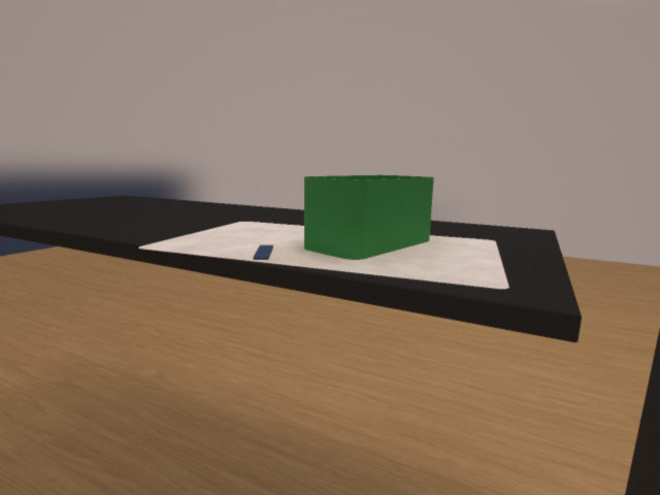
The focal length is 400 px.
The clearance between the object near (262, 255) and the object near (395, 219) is 4.9 cm.
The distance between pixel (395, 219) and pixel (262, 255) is 21.4 cm.
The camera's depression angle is 12°.
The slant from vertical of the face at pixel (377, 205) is 0°.
